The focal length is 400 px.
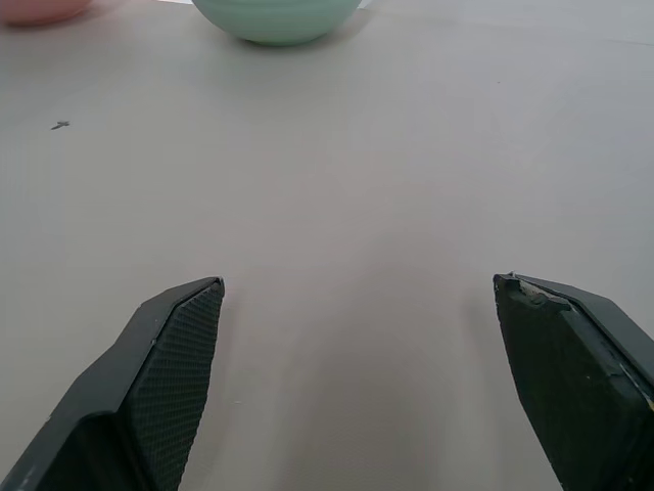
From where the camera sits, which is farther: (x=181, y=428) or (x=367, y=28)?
(x=367, y=28)

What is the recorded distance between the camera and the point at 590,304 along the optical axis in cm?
7.2

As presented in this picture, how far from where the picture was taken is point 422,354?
0.106 meters

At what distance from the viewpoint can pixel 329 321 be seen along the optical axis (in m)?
0.116

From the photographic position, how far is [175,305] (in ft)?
0.254

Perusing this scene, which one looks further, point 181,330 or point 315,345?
point 315,345

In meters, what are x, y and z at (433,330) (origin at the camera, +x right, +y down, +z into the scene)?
(0.031, 0.023, 0.110)

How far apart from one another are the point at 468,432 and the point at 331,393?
34mm

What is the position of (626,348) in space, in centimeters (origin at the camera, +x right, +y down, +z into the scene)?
(4.7, 1.6, 6.2)

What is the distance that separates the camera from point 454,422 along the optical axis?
94mm

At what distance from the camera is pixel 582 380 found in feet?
0.214

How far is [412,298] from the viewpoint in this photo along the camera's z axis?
4.62 inches

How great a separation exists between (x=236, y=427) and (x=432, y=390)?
49mm

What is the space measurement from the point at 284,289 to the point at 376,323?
0.029 metres

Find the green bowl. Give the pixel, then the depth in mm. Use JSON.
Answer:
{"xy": [277, 17], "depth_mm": 218}

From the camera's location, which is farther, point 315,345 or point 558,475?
point 315,345

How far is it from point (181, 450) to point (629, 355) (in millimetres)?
76

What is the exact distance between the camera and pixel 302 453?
0.309 feet

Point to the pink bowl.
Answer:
(41,11)
